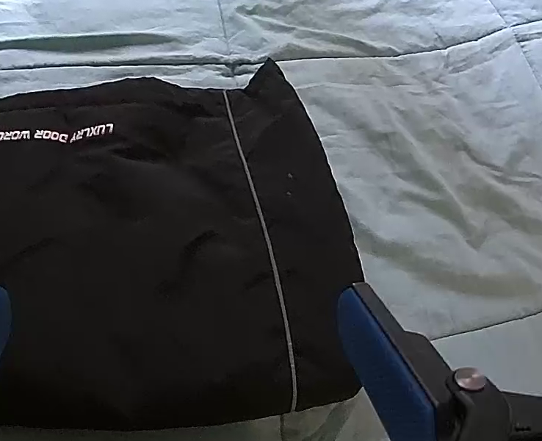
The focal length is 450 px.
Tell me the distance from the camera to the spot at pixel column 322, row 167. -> The depth is 410 mm.
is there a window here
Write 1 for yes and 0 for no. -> 0
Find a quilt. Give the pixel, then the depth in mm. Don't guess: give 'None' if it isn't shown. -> column 399, row 4, 582 mm
